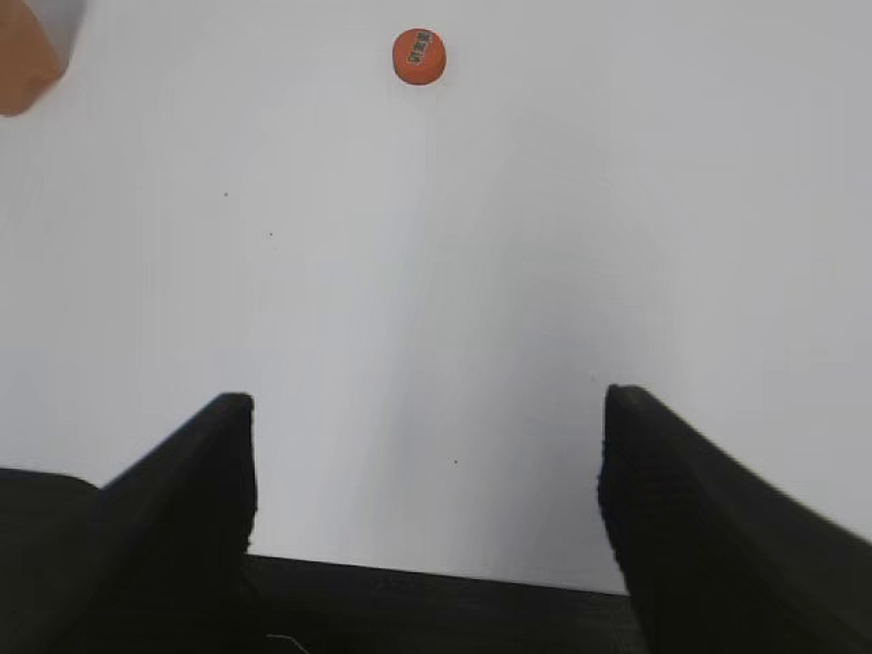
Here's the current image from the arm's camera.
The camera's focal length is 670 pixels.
The gripper is lined up with the bottle at (x=32, y=67) once it moves 20cm to the left and 4cm up.
Distance from the fingertips to the orange cap at (x=418, y=48): 28cm.
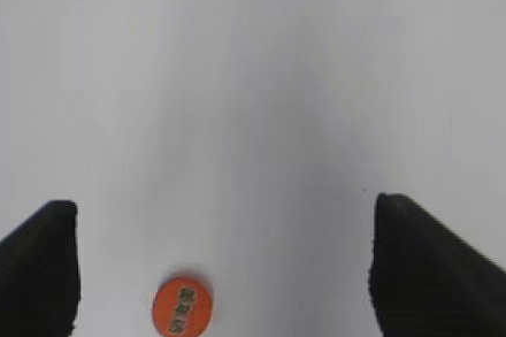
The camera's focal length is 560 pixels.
The gripper is lined up with the orange cap at (x=183, y=305) once it moves 2cm to the left and 11cm down.
